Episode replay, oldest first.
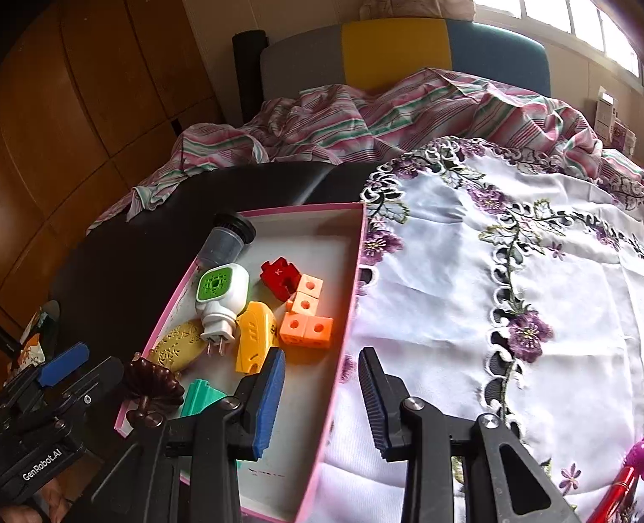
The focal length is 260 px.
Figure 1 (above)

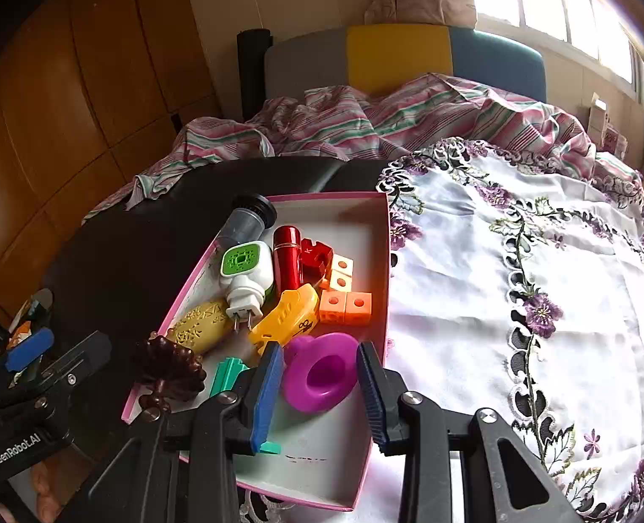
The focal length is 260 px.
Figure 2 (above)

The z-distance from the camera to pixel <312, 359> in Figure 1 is 8 inches.
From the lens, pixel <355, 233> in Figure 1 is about 11 inches away.
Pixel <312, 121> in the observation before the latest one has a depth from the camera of 25 inches.
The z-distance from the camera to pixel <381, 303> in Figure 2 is 8 inches.
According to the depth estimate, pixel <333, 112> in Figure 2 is 25 inches from the camera.
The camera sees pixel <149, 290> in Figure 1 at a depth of 13 inches.
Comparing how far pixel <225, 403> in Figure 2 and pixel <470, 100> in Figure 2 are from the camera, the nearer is pixel <225, 403> in Figure 2.
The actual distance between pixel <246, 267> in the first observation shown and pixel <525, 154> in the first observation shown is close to 21 inches.
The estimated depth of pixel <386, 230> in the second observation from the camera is 10 inches.
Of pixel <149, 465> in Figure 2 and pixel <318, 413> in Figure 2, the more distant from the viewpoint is pixel <318, 413> in Figure 2.
